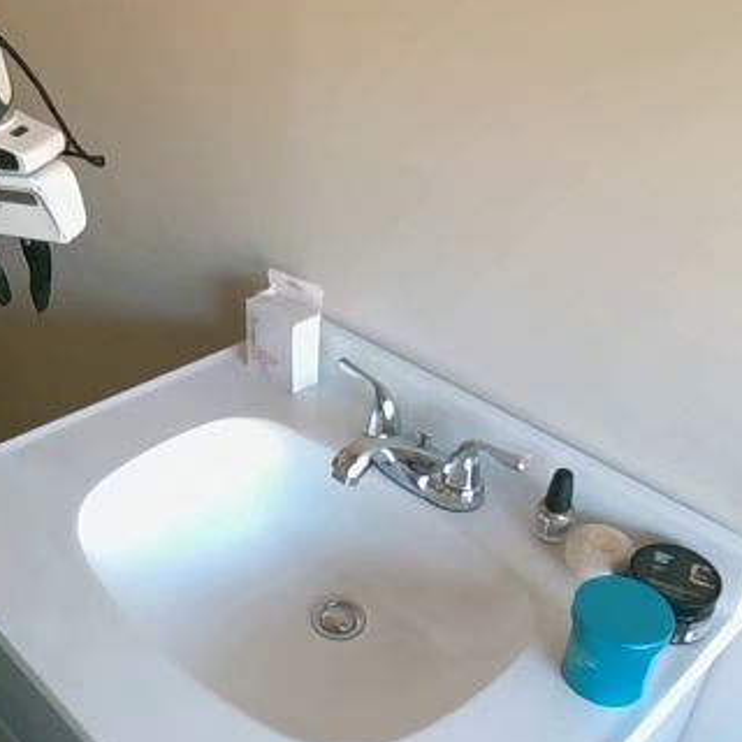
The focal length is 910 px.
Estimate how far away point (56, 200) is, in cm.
88.6
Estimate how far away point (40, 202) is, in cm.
89.5
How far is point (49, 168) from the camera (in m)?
0.887
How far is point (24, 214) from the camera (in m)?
0.913
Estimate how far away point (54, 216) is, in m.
0.894
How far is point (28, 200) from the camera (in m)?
0.903
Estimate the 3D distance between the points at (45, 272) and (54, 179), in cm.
13.0
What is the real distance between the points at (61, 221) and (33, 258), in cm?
7.9
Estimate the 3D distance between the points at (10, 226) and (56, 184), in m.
0.081
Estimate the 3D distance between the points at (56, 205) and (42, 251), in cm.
9.3
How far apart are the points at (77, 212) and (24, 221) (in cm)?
5.6
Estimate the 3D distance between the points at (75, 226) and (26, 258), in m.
0.082
